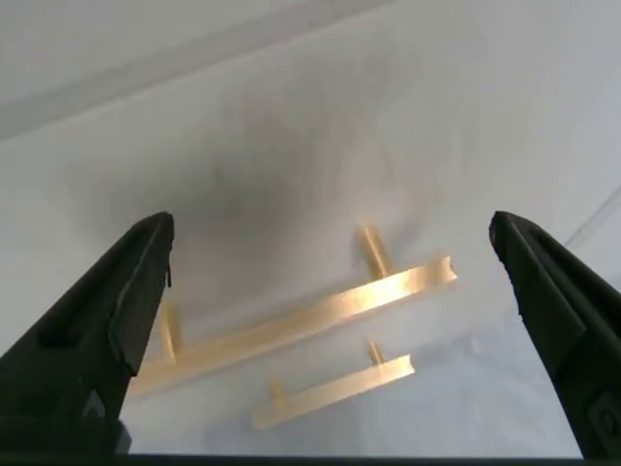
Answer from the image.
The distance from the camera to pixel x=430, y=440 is fifty-five centimetres.
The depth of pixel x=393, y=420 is fifty-six centimetres.
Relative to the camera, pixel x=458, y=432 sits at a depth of fifty-four centimetres.
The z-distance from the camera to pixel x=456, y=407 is fifty-six centimetres.
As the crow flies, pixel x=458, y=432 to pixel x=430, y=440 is four centimetres.
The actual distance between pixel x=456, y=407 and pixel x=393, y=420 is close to eight centimetres.
